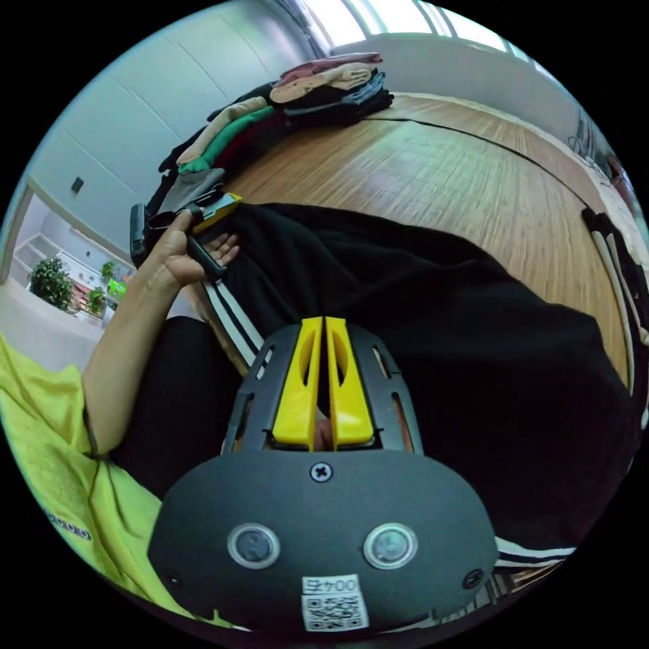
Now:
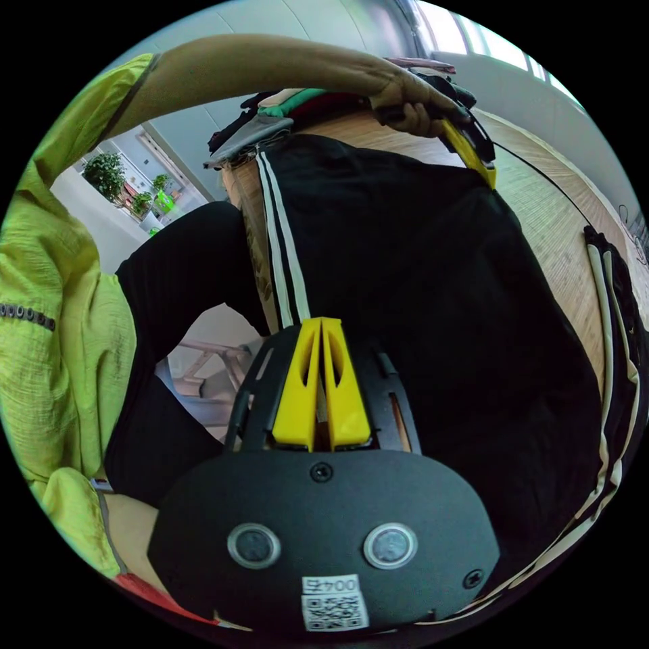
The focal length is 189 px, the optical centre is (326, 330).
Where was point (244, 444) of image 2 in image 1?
on the gripper
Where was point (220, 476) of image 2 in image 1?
on the gripper
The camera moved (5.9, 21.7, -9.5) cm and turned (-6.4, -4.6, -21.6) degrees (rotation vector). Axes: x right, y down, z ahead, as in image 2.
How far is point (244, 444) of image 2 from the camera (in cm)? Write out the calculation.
Match in image 1: it moves with the camera, so can't triangulate
Depth by eye ≈ 5.6 cm
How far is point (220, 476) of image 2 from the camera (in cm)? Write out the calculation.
Match in image 1: it moves with the camera, so can't triangulate
Depth by eye ≈ 4.1 cm
